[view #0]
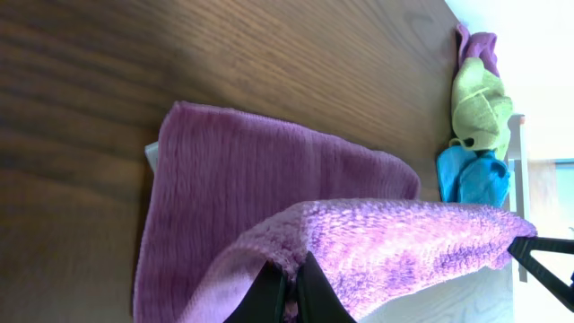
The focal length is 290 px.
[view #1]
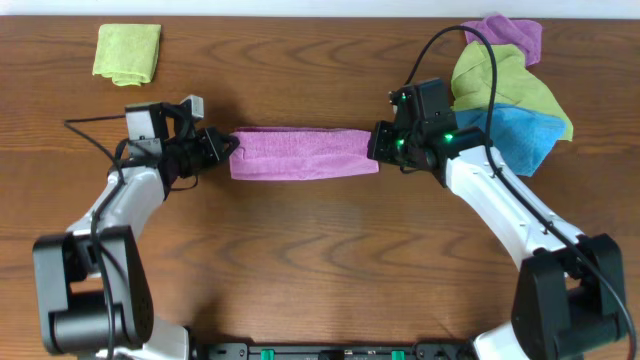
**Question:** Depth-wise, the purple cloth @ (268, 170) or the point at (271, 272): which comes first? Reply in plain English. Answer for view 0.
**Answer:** The nearer one is the point at (271, 272).

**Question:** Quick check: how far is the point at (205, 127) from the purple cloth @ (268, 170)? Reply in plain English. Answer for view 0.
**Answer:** I'd say 5.1 cm.

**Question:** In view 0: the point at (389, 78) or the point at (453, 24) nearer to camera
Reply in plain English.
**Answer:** The point at (389, 78) is closer.

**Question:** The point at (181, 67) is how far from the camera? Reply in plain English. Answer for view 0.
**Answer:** Maybe 16.4 cm.

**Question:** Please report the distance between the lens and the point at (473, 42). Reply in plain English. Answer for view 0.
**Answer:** About 54.5 cm from the camera.

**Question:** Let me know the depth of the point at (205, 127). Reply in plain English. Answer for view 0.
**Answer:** I'd estimate 16.4 cm.

